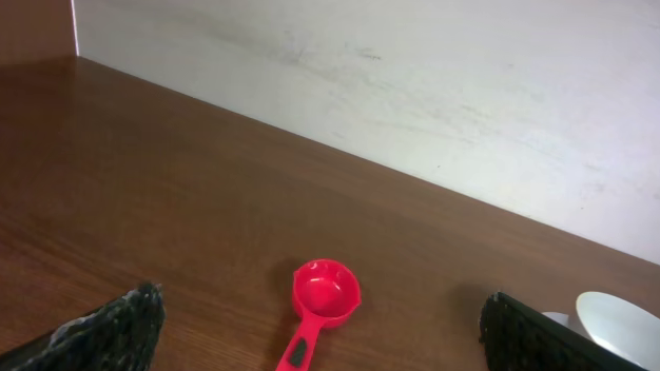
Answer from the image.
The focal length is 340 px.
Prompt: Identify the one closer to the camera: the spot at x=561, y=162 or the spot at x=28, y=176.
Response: The spot at x=28, y=176.

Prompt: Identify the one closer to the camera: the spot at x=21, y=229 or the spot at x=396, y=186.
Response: The spot at x=21, y=229.

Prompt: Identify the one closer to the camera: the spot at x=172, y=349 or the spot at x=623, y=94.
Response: The spot at x=172, y=349.

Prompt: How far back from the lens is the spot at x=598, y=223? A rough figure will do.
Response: Approximately 62 centimetres.

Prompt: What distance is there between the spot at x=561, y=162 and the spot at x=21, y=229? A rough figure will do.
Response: Approximately 72 centimetres.

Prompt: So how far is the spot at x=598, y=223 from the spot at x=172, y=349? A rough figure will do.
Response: Approximately 71 centimetres.

